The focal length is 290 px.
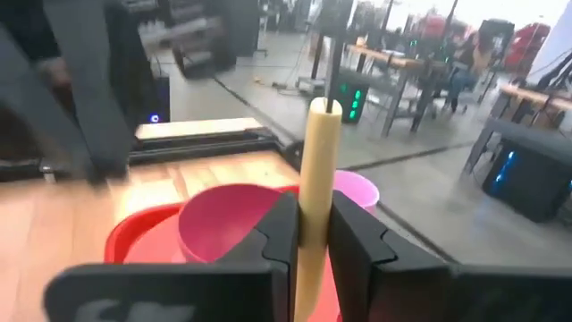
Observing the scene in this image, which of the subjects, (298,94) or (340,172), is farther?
(298,94)

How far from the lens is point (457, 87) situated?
12.847ft

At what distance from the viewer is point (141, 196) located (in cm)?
46.0

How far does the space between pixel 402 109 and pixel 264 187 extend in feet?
11.728

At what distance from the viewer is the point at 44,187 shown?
44.0cm

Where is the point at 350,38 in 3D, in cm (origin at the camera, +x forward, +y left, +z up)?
(374.1, -83.8, 155.5)

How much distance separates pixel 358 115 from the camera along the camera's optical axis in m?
3.582

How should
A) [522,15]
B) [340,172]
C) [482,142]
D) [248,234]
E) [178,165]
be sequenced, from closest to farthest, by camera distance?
[248,234] < [340,172] < [178,165] < [482,142] < [522,15]

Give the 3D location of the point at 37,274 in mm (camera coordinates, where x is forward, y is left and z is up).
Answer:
(316, 273, -126)

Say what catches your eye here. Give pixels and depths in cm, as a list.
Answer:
- cream handle [318,161]: 9.1 cm

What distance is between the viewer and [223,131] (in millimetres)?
686

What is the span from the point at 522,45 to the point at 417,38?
1.296 metres

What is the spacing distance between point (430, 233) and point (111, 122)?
210.4cm

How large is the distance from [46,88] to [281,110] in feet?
11.395

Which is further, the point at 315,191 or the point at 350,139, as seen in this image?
the point at 350,139

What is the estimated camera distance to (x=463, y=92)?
398.7 centimetres

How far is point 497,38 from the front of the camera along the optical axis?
3.571 meters

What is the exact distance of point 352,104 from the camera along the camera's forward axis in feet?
11.446
